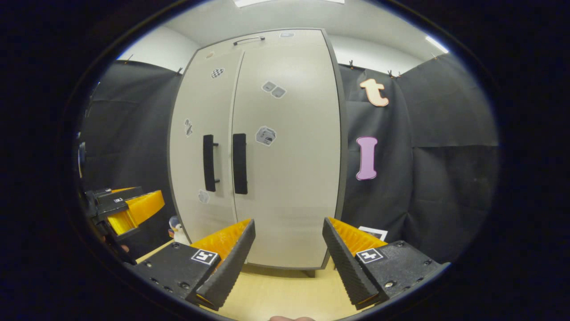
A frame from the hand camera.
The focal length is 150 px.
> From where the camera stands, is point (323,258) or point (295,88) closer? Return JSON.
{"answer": "point (295,88)"}
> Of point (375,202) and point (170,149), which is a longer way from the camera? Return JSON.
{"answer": "point (375,202)"}
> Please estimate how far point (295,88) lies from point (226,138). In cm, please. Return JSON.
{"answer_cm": 20.1}
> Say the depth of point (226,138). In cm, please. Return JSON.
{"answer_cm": 30.2}
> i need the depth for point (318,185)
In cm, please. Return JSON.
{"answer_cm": 30.7}
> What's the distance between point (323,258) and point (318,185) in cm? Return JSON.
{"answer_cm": 27.9}
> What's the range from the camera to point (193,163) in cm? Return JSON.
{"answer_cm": 32.5}
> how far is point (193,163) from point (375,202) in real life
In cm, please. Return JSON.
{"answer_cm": 104.6}
